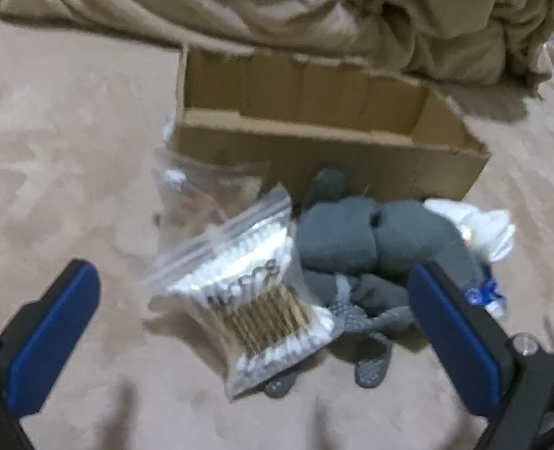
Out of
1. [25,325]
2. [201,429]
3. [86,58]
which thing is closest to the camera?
[25,325]

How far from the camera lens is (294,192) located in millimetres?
260

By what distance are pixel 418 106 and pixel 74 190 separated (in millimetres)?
336

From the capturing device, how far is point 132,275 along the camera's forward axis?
0.710 ft

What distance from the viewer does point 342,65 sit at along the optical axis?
12.42 inches

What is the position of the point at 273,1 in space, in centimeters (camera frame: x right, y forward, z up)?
(-0.1, 38.9, 26.6)

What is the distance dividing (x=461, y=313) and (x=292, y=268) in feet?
0.370

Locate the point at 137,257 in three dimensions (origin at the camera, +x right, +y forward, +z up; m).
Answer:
(-0.087, 0.223, -0.023)

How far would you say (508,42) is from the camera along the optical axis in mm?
537

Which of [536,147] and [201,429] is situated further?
[536,147]

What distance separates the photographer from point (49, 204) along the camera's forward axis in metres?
0.227

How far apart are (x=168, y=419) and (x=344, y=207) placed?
6.41 inches

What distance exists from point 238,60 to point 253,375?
0.811 ft

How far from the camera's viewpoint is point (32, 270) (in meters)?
0.197

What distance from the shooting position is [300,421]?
0.632 feet

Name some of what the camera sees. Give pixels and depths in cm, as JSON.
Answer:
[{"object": "white rolled cloth", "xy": [481, 230], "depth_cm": 24.1}]

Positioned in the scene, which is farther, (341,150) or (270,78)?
(270,78)

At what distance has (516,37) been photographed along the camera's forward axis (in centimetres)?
51.2
